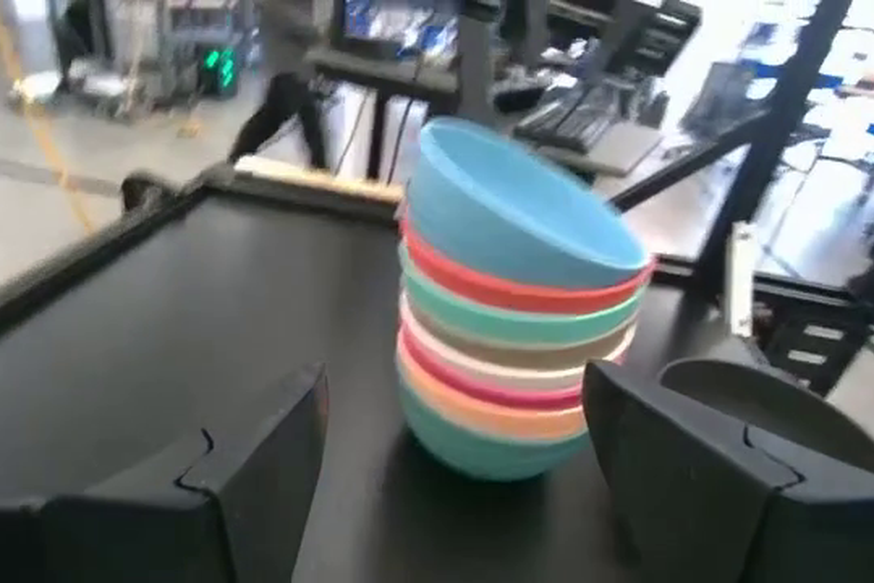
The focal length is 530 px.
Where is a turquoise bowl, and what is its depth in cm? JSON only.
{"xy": [492, 459], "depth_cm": 33.4}
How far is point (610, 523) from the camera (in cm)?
35.9
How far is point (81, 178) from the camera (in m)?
2.910
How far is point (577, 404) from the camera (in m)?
0.312
